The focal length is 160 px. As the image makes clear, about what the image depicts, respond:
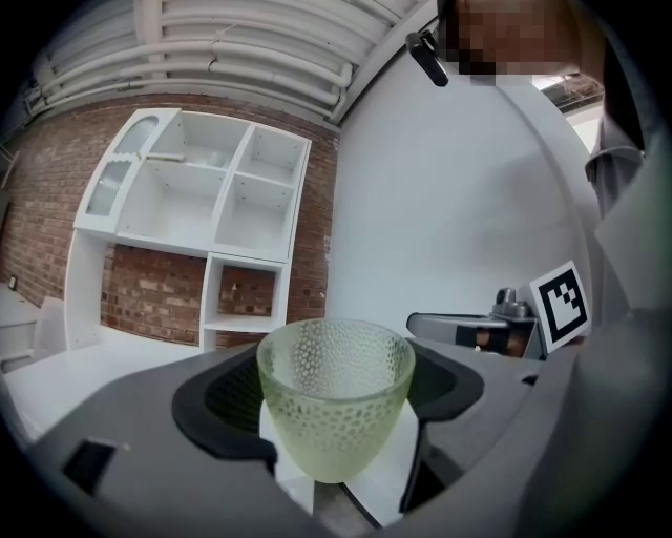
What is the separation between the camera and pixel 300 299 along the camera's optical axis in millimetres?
894

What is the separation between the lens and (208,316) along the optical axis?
0.470 m

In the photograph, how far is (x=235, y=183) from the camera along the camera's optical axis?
21.70 inches

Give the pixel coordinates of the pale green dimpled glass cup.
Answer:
(334, 397)

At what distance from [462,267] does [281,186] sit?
2.258ft

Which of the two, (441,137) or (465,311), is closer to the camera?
(465,311)

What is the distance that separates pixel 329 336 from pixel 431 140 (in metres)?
0.696

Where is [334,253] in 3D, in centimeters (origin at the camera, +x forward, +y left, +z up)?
(95.5, 1.0, 8.7)

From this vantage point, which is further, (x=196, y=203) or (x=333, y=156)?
(x=333, y=156)

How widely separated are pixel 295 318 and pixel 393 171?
0.892m

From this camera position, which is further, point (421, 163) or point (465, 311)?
point (421, 163)

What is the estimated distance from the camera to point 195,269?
2.084ft

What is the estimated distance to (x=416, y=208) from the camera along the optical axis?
0.483 m

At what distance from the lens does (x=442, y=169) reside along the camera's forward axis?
395 millimetres

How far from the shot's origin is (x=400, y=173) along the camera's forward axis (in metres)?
0.558

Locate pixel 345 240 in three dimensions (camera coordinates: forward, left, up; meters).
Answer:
(0.863, -0.054, 0.154)

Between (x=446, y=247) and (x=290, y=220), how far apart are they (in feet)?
1.786

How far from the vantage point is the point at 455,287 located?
347 mm
